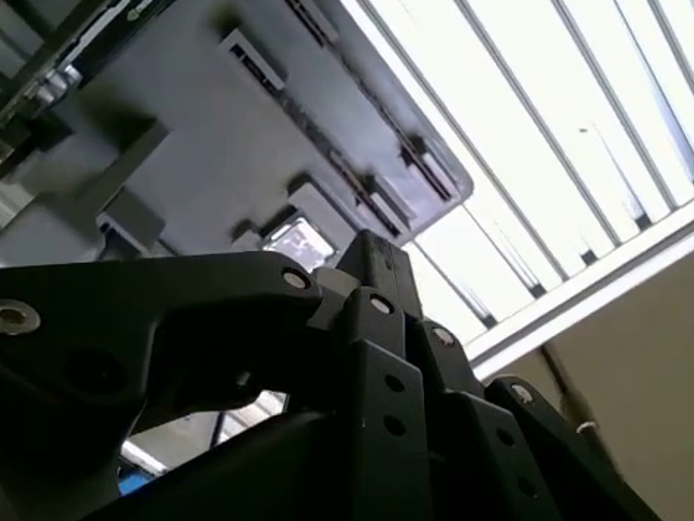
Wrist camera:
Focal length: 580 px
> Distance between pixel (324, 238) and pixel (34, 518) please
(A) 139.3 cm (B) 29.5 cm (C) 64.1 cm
(B)
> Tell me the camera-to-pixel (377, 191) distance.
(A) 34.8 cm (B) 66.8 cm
(A)
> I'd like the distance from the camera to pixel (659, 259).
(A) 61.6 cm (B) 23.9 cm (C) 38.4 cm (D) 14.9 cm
(C)
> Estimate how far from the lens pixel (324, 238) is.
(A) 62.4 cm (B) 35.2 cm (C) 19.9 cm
(B)
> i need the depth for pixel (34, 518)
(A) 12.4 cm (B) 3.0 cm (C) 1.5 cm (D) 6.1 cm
(D)
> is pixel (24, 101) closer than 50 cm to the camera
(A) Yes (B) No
(A)
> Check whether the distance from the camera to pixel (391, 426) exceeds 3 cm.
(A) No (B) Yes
(B)
